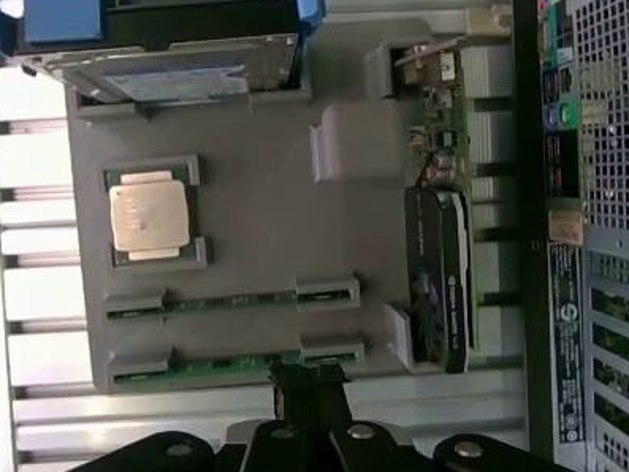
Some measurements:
How far from the camera would you say the surface at (x=442, y=306) is in cm? Roughly is fine.

Roughly 31 cm

Let me know the depth of the surface at (x=601, y=228). Give it in cm. Roughly is fine.

Roughly 32 cm

Which one's nearer, the surface at (x=604, y=116) or the surface at (x=268, y=27)?

The surface at (x=268, y=27)

Depth of the surface at (x=163, y=146) from the viewer in cm? Roughly is fine.

Roughly 36 cm

what is distance of the surface at (x=59, y=365) to the camera
Give it in cm. Roughly is fine.

Roughly 37 cm

What distance separates the surface at (x=501, y=464) from the camera in cm? Roughly is fine.

Roughly 10 cm

Taking depth into account, what's the distance between the surface at (x=163, y=146) and the surface at (x=604, y=116) in cm? Roughly is fine.

Roughly 23 cm

